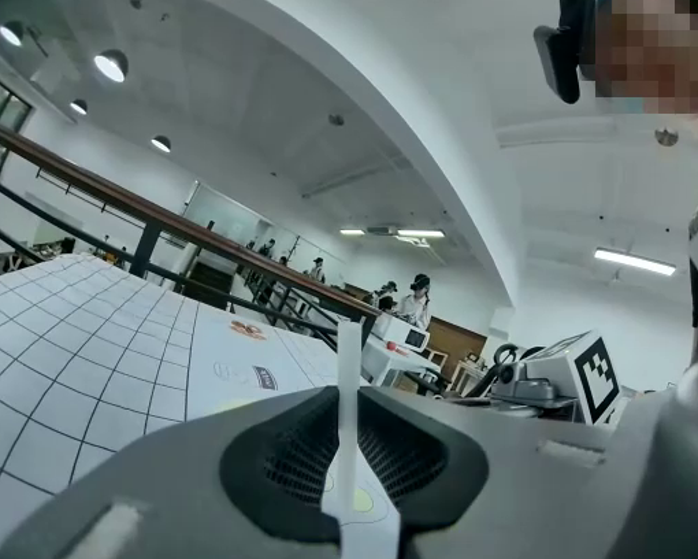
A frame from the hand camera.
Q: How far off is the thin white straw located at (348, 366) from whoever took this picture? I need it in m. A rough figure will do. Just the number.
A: 0.1
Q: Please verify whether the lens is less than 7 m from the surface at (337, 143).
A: yep
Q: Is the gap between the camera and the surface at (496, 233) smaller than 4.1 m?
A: yep
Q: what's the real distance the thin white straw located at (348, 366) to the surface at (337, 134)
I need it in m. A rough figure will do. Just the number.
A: 4.0
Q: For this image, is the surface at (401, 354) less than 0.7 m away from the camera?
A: nope
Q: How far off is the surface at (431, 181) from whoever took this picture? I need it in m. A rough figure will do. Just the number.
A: 1.5
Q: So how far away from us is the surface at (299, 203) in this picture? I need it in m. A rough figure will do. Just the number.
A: 5.7
